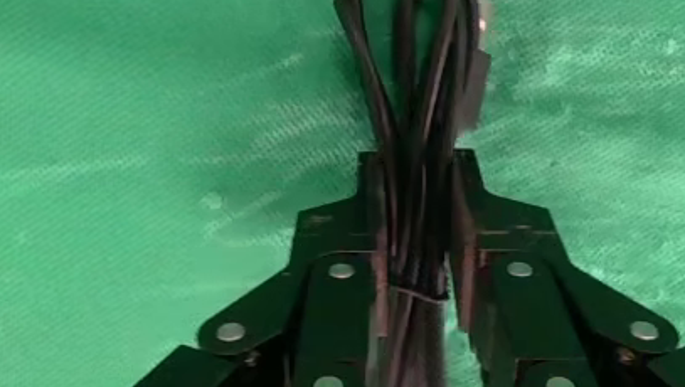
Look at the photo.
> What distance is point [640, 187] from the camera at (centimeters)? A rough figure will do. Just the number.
17
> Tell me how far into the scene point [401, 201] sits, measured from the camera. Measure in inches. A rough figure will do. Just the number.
6
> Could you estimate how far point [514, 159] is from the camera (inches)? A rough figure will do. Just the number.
7
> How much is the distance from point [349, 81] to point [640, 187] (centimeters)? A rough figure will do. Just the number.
8
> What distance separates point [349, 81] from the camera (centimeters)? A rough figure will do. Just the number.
16
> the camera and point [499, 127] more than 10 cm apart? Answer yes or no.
yes
